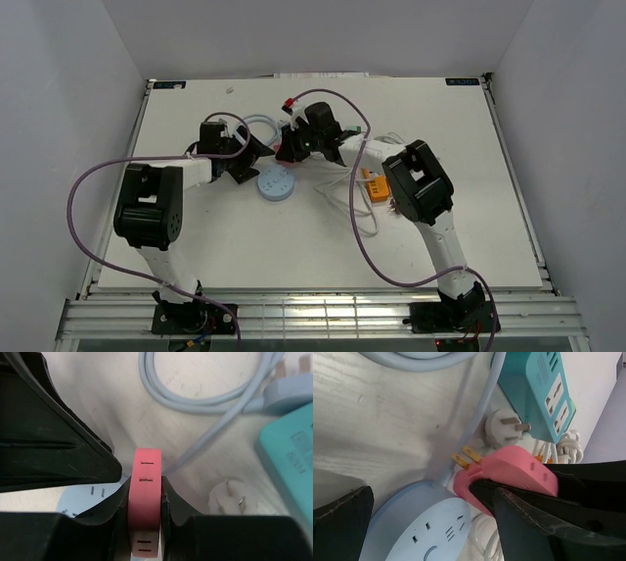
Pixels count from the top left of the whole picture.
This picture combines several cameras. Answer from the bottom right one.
[INFO] fingertip-to-pink plug located at (508, 473) distance: 0.050m
[INFO] the round blue socket located at (417, 557) side relative to gripper (left/right): left
[INFO] the round blue socket located at (417, 557) depth estimate: 0.171m
